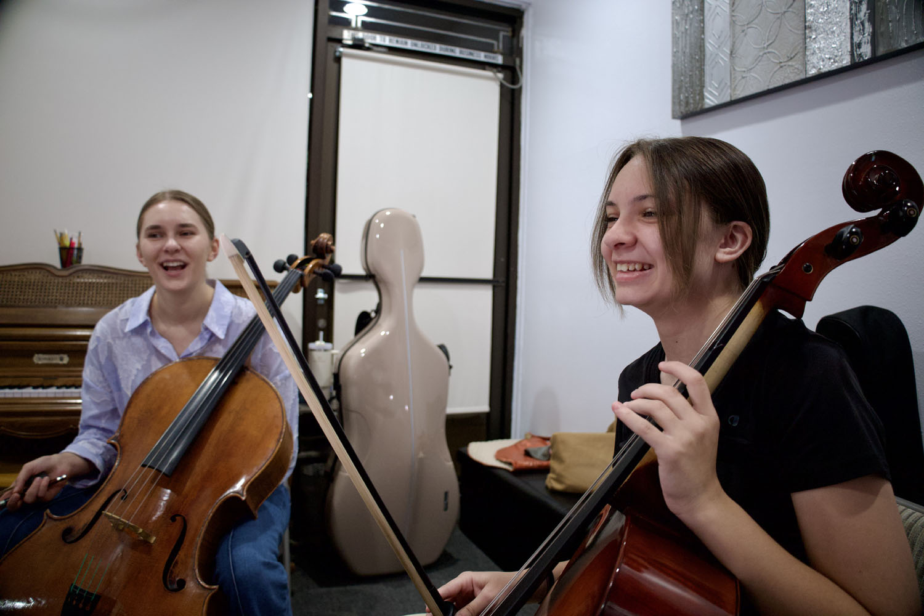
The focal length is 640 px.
How far off is the surface at x=209, y=432 from the cello f-hole near x=173, y=559? Roughly is fine. Tell me briefly. Just about 0.3 m.
Please tell me the depth of the cello f-hole near x=173, y=559 as seen from the camera. Roughly is fine. Tell me briefly. Estimated at 1.1 m.
Identify whichever of the surface at x=788, y=106 and the beige cello case lies farther from the camera. Answer in a sentence. The beige cello case is further.
the surface at x=209, y=432 further than 1 m from cam
(yes/no) Yes.
In the actual world, the surface at x=778, y=39 is how far from the beige cello case near x=393, y=414? Roughly is fine. Tell me briefly. About 1.6 m apart.
How far does the camera sit from the surface at x=778, y=39? Roughly is fine. Tell me briefly. 1.7 m or so.
I want to know how far the surface at x=698, y=17 is from the surface at x=788, y=106. Roughly is fine. Tell me briefly. Around 0.5 m.
